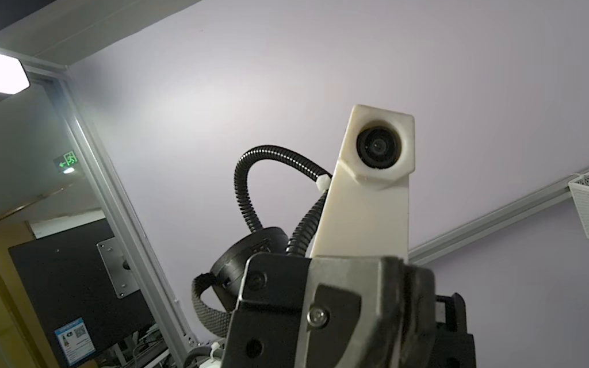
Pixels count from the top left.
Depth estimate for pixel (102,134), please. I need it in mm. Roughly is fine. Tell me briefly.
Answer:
Somewhere near 803 millimetres.
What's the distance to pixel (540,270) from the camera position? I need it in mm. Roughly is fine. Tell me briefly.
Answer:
619 millimetres or so.
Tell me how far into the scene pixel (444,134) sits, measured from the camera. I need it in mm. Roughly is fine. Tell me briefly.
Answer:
It's roughly 648 millimetres from the lens.
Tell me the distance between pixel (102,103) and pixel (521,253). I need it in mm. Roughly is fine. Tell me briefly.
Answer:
About 799 millimetres.
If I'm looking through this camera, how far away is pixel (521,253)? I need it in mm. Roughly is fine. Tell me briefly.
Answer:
I'd say 626 millimetres.
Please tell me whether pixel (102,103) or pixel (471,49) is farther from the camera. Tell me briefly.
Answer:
Pixel (102,103).
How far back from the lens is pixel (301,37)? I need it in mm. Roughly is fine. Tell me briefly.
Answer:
701 millimetres.
